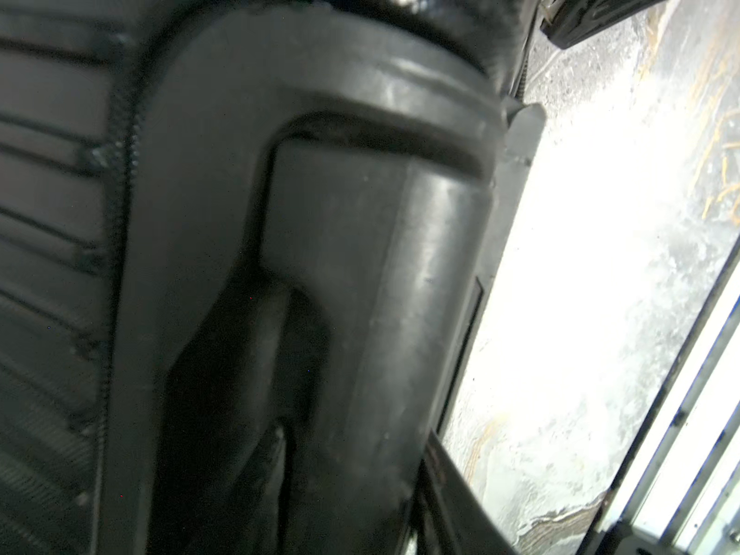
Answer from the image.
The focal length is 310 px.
the spot at pixel (591, 391) range from camera = 0.262 meters
the spot at pixel (566, 182) range from camera = 0.242 meters
the spot at pixel (658, 80) range from camera = 0.221 meters
